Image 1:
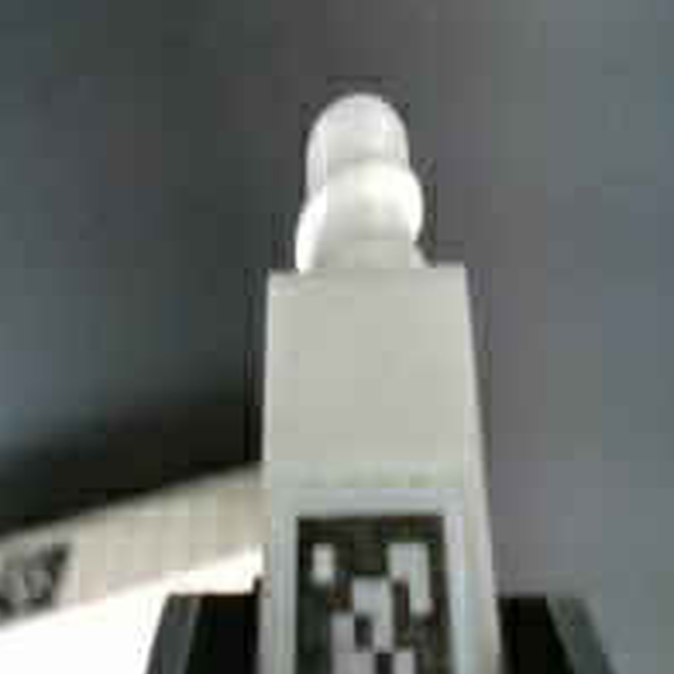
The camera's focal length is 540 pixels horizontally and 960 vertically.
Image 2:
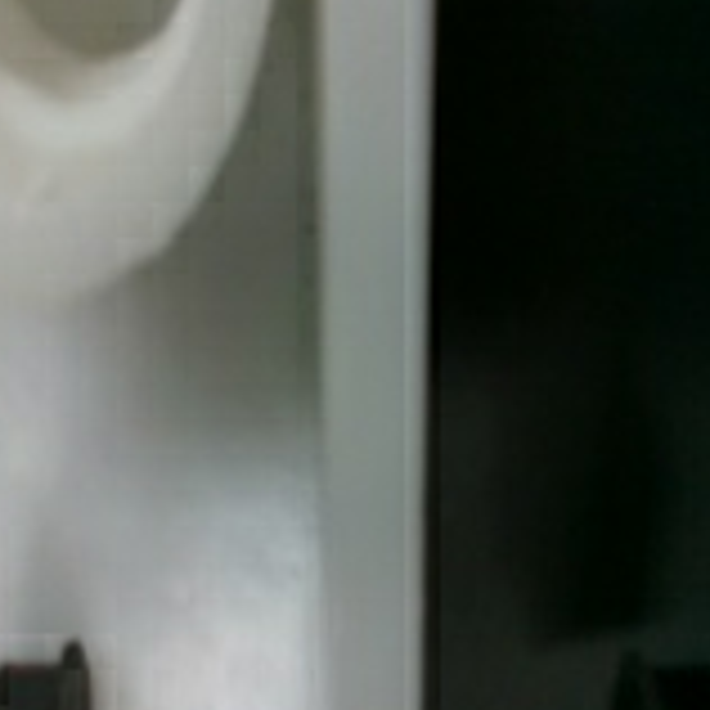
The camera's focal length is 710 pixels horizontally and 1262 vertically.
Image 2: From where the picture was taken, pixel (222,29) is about 6.6 cm away.
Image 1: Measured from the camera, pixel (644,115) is 17.2 cm away.
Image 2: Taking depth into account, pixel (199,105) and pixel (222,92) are 0.2 cm apart.
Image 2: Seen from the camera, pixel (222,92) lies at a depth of 6.7 cm.
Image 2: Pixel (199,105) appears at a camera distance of 6.7 cm.
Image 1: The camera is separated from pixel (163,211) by 15.8 cm.
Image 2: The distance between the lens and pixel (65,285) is 6.8 cm.
